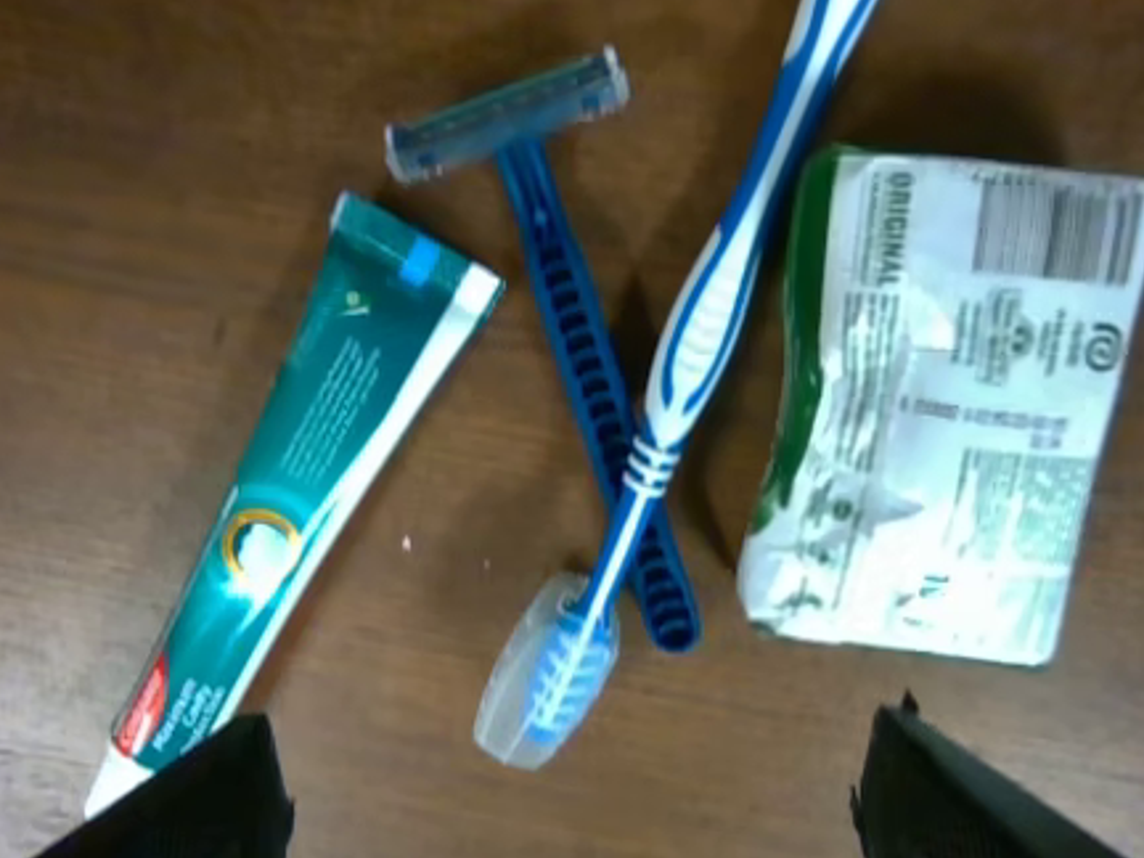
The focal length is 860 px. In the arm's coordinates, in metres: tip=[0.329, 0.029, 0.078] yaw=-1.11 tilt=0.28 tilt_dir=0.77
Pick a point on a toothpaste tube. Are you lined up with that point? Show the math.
Toothpaste tube: pixel (403, 295)
Spot straight below the gripper: (608, 560)
Error right in the picture ≈ -0.040 m
Error up in the picture ≈ 0.049 m
Picture right, in the arm's axes = (cos(yaw), sin(yaw)) = (cos(-1.11), sin(-1.11)) = (0.445, -0.896)
Picture up, in the arm's axes = (-sin(yaw), cos(yaw)) = (0.896, 0.445)
Move = error right × picture right + error up × picture up = -0.040 × (0.445, -0.896) + 0.049 × (0.896, 0.445) = (0.026, 0.058) m
New position = tip + move = (0.329, 0.029) + (0.026, 0.058) = (0.355, 0.087) m
Distance to move = √(0.026² + 0.058²) = 0.064 m
Lined up (within 0.02 m)? 0.064 ≥ 0.02, so no
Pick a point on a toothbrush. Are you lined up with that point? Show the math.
Toothbrush: pixel (562, 650)
Spot straight below the gripper: (608, 560)
Error right in the picture ≈ -0.009 m
Error up in the picture ≈ -0.018 m
Picture right, in the arm's axes = (cos(yaw), sin(yaw)) = (cos(-1.11), sin(-1.11)) = (0.445, -0.896)
Picture up, in the arm's axes = (-sin(yaw), cos(yaw)) = (0.896, 0.445)
Move = error right × picture right + error up × picture up = -0.009 × (0.445, -0.896) + (-0.018) × (0.896, 0.445) = (-0.020, 0.000) m
New position = tip + move = (0.329, 0.029) + (-0.020, 0.000) = (0.309, 0.029) m
Distance to move = √((-0.020)² + 0.000²) = 0.02000 m
Lined up (within 0.02 m)? 0.02000 ≥ 0.02, so no
